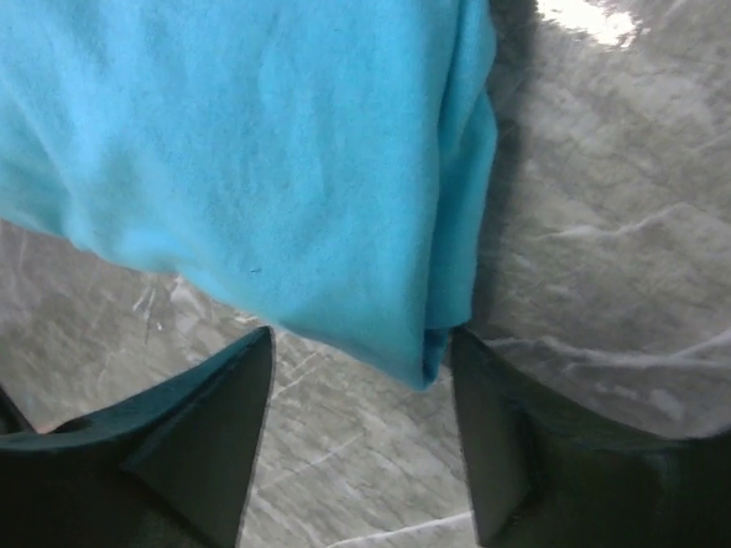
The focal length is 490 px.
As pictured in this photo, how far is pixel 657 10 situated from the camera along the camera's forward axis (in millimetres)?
101

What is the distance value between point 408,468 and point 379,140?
128 millimetres

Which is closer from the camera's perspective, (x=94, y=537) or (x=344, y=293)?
(x=94, y=537)

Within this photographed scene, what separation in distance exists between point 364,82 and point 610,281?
3.07 inches

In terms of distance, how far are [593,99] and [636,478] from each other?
9.5cm

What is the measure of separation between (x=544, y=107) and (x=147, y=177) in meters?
0.107

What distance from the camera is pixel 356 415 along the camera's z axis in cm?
19.1

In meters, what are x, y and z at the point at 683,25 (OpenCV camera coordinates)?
(0.066, -0.052, 0.099)

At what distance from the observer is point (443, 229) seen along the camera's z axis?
0.122 meters

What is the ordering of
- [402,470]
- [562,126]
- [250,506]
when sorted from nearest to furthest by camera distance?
[562,126] < [402,470] < [250,506]

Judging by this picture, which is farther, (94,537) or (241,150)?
(241,150)

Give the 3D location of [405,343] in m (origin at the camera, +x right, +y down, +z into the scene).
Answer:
(0.010, 0.018, 0.126)

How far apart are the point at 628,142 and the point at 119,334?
0.918ft

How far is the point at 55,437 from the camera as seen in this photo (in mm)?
70

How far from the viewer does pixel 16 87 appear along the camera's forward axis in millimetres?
143

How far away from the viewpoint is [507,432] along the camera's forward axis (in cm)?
8.1

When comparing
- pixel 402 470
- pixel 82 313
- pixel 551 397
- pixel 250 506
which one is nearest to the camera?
pixel 551 397

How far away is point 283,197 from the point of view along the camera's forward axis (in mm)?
122

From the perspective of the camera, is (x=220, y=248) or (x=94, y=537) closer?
(x=94, y=537)

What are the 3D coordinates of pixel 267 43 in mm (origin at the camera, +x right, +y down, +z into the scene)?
(-22, -53, 112)

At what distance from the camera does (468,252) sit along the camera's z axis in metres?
0.125

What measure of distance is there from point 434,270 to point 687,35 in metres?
0.074

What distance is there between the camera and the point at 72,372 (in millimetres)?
350
